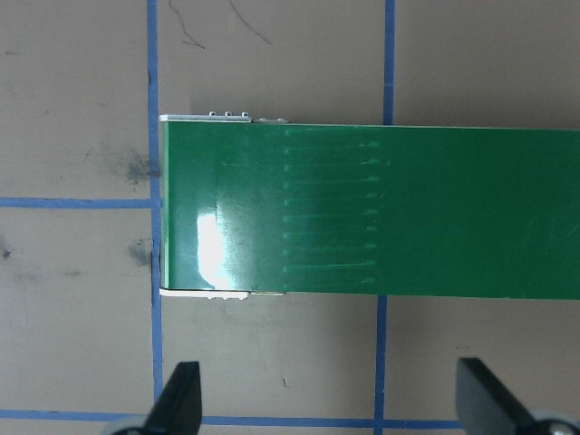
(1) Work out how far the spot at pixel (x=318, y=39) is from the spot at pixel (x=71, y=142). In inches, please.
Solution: 11.0 in.
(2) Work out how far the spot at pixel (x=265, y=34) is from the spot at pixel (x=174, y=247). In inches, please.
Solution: 9.2 in.
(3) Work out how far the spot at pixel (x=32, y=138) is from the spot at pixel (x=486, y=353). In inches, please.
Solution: 21.1 in.
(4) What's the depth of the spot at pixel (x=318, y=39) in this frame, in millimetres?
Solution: 428 mm.
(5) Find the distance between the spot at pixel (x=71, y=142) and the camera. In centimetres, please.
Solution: 44.1 cm.
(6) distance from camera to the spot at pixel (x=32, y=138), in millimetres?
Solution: 441 mm.
